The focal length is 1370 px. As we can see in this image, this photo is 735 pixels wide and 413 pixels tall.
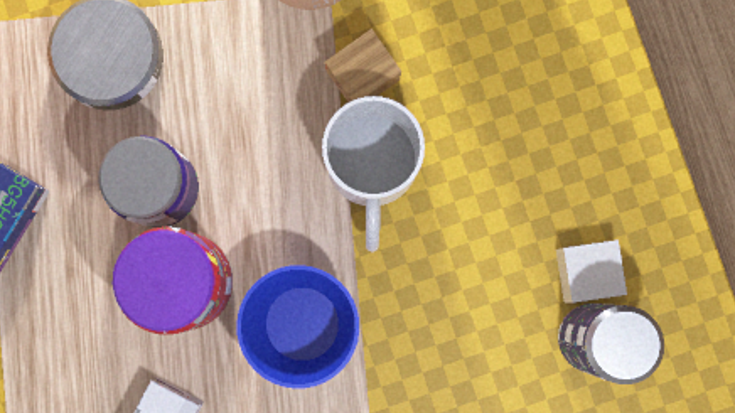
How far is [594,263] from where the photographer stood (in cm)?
101.8

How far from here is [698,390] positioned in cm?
105.3

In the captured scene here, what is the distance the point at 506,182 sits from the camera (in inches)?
41.80

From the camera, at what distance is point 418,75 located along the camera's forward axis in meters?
1.066

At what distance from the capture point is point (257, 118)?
1062 mm

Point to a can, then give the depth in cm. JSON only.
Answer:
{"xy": [105, 53], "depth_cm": 102.9}

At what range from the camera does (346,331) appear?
3.316ft

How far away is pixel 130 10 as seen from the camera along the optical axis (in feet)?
3.384

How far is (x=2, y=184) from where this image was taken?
1019 millimetres
